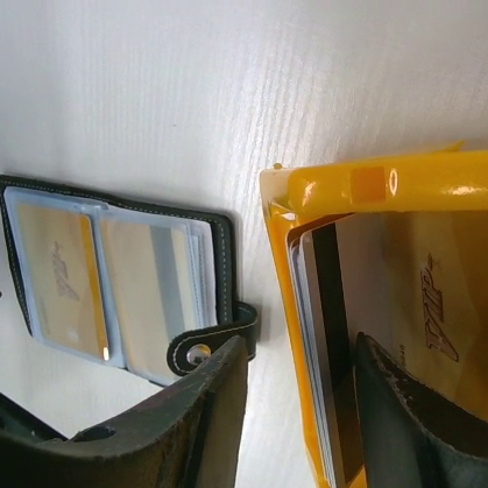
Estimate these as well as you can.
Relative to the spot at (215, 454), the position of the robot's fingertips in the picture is higher.
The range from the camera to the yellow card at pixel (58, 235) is 9 in.
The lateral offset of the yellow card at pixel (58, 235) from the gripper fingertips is 5 in to the left.
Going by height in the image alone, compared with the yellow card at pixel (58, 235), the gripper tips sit lower.
